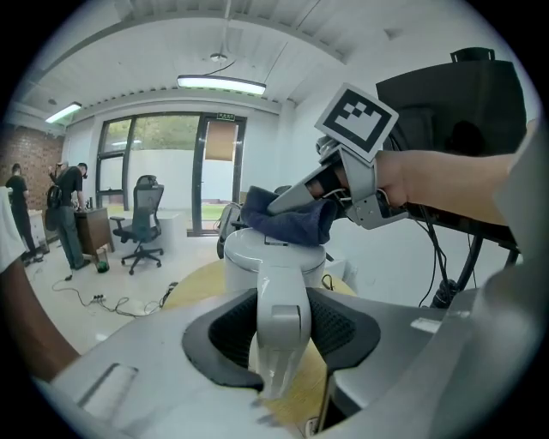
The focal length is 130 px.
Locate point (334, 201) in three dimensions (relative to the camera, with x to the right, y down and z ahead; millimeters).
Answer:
(70, -24, 151)

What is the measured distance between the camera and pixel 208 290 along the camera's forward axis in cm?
35.0

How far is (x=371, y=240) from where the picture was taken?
3.087 ft

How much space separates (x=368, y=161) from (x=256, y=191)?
0.15 meters

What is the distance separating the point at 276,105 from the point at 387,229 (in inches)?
111.67

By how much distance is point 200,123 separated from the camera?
2013 millimetres

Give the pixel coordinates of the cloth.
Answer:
(288, 219)

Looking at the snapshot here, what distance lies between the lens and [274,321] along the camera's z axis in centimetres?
7.7

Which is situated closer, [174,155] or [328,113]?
[328,113]

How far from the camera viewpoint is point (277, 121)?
2319 millimetres

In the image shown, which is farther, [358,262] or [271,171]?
[271,171]

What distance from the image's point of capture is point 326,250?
1205 mm

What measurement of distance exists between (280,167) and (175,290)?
7.450 ft

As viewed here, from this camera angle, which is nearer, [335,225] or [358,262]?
[358,262]

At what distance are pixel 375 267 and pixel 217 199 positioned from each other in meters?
2.76

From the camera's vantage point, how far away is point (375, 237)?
90.5 cm

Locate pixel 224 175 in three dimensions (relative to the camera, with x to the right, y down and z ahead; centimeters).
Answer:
(-110.0, -93.2, 246.6)

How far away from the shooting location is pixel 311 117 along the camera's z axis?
1.57m
